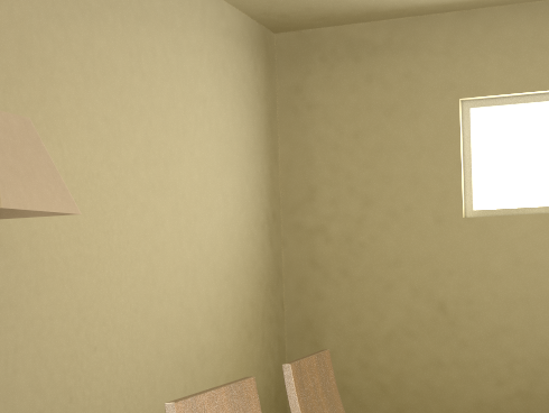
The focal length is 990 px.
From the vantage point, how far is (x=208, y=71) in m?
6.37

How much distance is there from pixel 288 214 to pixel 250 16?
1487mm

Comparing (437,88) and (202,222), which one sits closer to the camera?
(202,222)

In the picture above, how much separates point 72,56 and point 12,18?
493 millimetres

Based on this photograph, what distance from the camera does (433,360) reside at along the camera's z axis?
7.16 m

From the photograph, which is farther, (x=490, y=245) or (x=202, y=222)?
(x=490, y=245)

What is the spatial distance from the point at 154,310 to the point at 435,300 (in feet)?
8.33

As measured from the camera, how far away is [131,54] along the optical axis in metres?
5.35

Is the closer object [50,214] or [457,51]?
[50,214]

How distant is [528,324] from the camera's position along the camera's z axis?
6952 millimetres

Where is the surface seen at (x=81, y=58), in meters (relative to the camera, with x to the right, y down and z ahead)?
(-0.93, -0.70, 4.83)

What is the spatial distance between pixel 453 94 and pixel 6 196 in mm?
4609

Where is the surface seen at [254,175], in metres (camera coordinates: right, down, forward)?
(-0.14, -0.21, 7.08)

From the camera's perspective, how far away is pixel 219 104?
650 centimetres

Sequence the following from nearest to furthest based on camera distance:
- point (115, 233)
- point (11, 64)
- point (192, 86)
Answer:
1. point (11, 64)
2. point (115, 233)
3. point (192, 86)

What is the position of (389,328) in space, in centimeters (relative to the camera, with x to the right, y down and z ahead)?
(84, 89, 727)

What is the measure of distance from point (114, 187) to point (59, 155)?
54 cm

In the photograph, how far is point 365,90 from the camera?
742 cm

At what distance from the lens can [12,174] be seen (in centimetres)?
330

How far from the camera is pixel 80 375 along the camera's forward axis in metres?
4.61

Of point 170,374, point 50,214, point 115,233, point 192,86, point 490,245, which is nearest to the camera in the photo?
point 50,214

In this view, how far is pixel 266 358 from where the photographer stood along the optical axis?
279 inches

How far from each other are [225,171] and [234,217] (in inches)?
12.8
